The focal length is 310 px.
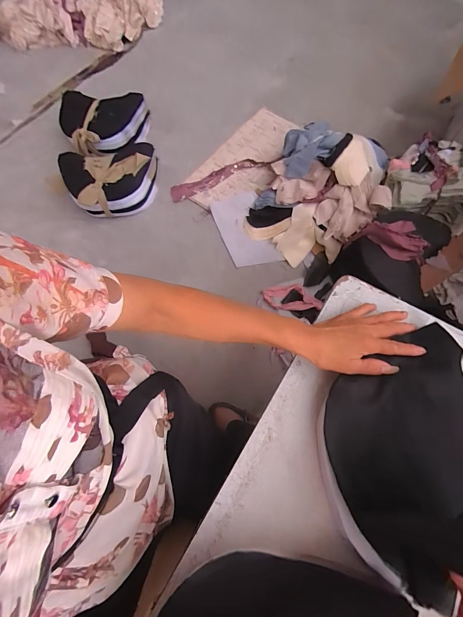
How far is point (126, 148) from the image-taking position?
964 millimetres

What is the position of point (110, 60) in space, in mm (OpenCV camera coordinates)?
(-511, -1046, 1287)

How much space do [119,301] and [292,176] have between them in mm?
819

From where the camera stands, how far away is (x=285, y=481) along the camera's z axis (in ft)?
1.231

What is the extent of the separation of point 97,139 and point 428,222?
1.033 m

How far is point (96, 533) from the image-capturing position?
0.367m

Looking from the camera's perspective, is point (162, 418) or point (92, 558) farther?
point (162, 418)

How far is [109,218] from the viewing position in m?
1.019

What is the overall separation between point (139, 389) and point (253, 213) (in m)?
0.729

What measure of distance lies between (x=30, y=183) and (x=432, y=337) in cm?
124.7

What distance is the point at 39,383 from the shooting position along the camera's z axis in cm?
23.2

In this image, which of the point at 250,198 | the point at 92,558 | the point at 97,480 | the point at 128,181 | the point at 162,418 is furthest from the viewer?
the point at 250,198

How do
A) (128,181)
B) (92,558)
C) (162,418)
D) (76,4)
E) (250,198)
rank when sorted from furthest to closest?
1. (76,4)
2. (250,198)
3. (128,181)
4. (162,418)
5. (92,558)

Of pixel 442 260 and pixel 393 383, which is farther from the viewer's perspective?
pixel 442 260

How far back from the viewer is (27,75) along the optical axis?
1.386 metres

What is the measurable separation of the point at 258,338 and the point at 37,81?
168.7 cm

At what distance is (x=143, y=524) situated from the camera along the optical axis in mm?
438

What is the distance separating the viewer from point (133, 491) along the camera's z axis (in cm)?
38.2

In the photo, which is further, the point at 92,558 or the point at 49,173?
the point at 49,173

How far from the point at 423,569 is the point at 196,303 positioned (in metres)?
0.357

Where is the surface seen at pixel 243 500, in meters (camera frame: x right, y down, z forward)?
(0.015, 0.233, 0.370)

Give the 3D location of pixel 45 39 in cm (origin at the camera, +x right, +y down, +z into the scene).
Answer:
(-78.3, -112.9, 128.5)

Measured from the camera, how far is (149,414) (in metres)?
0.438
